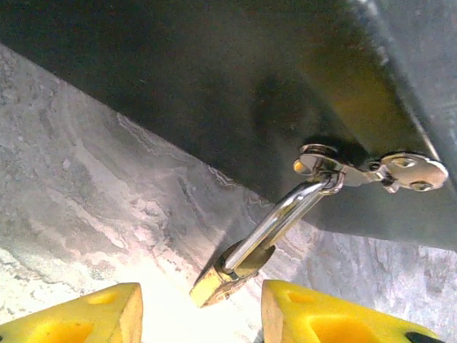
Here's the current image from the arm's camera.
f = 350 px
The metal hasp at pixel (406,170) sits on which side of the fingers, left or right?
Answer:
My answer: right.
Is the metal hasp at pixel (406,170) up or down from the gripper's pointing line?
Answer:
Move the gripper up.
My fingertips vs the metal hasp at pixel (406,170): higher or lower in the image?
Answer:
The fingertips are lower in the image.
